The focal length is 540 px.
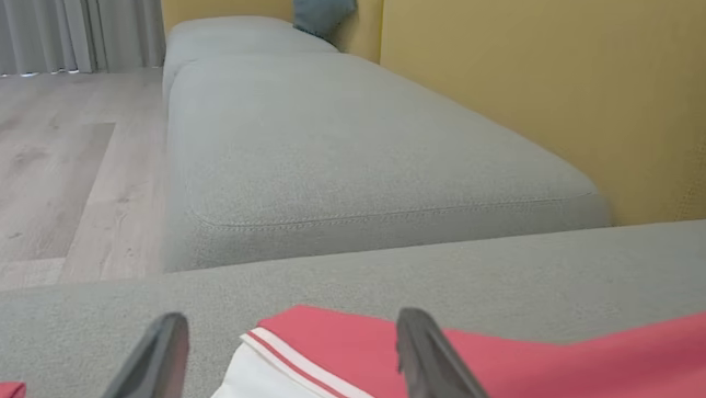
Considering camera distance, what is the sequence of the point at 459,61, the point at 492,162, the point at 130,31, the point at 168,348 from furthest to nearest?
1. the point at 130,31
2. the point at 459,61
3. the point at 492,162
4. the point at 168,348

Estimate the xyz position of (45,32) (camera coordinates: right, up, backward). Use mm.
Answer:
(-1909, 1044, -3280)

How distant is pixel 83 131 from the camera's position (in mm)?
2150

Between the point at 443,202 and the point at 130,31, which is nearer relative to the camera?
the point at 443,202

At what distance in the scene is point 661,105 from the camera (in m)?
0.712

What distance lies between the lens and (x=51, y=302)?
0.373m

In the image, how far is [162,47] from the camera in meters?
3.547

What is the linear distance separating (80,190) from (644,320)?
157.3cm

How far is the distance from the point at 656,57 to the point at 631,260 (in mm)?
380

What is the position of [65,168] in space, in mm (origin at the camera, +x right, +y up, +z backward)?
(-959, 109, -1717)

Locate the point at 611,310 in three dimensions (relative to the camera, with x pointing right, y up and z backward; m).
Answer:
(0.170, -0.074, -0.366)

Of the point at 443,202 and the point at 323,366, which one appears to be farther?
the point at 443,202

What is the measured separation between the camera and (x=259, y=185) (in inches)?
25.30

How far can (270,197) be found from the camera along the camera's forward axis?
62.4 centimetres

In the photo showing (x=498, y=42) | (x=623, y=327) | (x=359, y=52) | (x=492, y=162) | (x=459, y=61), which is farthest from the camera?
(x=359, y=52)

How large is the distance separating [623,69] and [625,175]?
0.139 meters

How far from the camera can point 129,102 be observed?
2614mm

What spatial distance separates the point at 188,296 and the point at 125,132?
1.962 meters

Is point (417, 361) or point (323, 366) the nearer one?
point (417, 361)

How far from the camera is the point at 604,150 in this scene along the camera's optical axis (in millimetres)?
796

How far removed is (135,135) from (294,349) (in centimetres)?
203.1

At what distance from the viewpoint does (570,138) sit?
0.857m

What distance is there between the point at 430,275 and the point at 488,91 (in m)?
0.738
